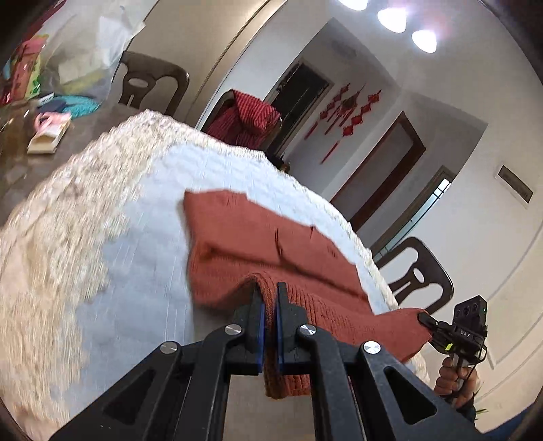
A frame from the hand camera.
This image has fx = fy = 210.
(1) What's the depth of the rust-red knitted sweater at pixel column 258, row 244 in this frame?
Solution: ~28.8 centimetres
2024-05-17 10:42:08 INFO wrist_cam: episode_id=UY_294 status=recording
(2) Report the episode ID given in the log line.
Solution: UY_294
(3) Camera distance of the surface at column 166, row 91?
Solution: ~60.2 centimetres
(4) If I'm looking through this camera, how far away is the red checked garment at pixel column 248, row 119?
Solution: ~95.4 centimetres
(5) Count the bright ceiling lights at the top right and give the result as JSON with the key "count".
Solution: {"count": 3}
(6) Camera-wise, the surface at column 200, row 159 or the surface at column 378, row 243, which is closer?
Solution: the surface at column 200, row 159
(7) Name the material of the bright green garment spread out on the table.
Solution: The garment spread out on the table is rust-red, not green.
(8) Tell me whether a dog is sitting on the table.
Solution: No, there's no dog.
